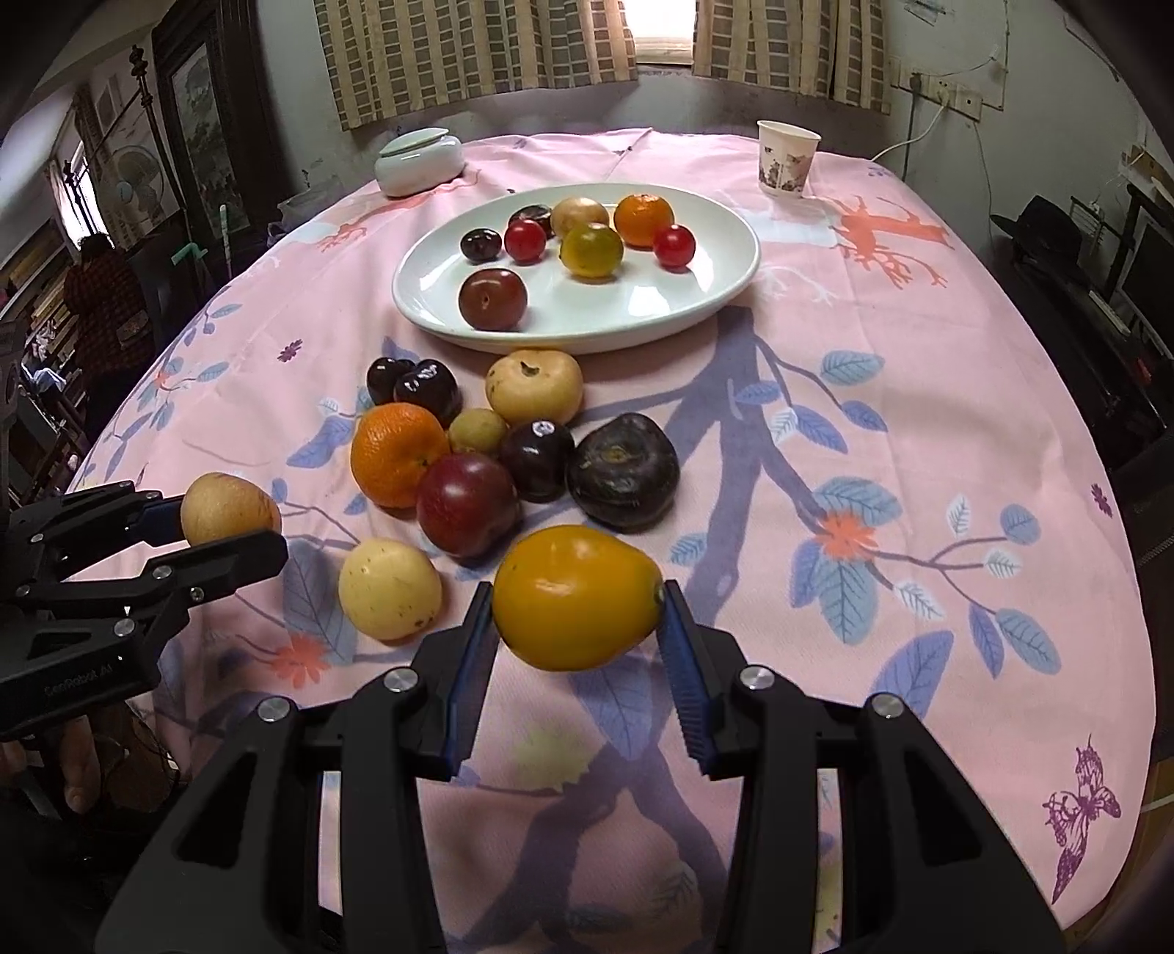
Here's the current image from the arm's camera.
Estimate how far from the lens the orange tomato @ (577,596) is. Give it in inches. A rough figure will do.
4
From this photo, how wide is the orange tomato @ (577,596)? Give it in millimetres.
41
